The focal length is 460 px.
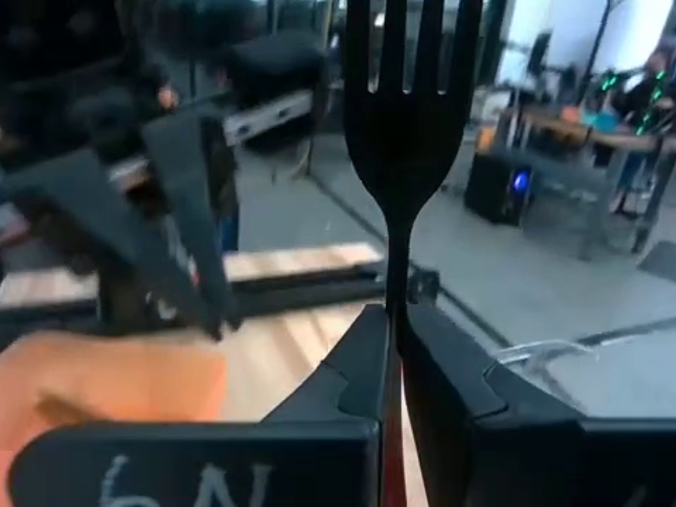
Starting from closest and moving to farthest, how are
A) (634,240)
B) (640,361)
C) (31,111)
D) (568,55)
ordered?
(31,111), (640,361), (634,240), (568,55)

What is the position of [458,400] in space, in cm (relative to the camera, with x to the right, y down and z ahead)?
(1.7, 2.0, 6.3)

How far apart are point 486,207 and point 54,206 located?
3588mm

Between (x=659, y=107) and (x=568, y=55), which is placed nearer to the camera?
(x=659, y=107)

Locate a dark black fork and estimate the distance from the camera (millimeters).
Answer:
(396, 104), 96 millimeters

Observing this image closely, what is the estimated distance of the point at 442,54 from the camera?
3.68 inches

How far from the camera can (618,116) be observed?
3026 millimetres

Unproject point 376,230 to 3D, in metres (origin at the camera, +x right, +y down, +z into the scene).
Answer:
(0.271, -0.161, 3.146)

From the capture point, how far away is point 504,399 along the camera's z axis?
6.2 cm

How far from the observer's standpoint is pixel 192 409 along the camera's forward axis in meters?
0.409

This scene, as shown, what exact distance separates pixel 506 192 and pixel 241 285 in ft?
10.067

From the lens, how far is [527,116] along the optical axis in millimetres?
3391

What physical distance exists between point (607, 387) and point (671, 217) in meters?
2.820

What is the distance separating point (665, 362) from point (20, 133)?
8.290 feet

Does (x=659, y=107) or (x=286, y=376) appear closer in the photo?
(x=286, y=376)

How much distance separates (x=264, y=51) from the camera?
186mm

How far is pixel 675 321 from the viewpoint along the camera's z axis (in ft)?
7.776

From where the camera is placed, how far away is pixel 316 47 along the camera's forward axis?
0.191 metres
